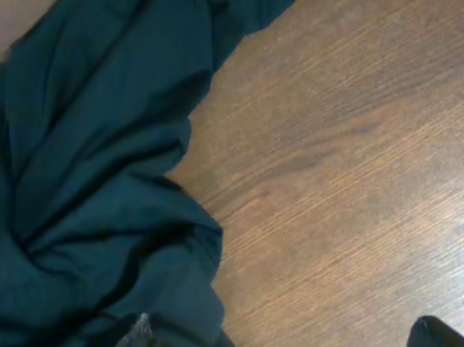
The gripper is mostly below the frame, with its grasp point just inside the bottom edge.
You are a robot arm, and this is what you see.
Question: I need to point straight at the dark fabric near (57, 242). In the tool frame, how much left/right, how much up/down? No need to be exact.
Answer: 18 cm left / 13 cm down

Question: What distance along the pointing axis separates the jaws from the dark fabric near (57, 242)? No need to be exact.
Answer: ~23 cm

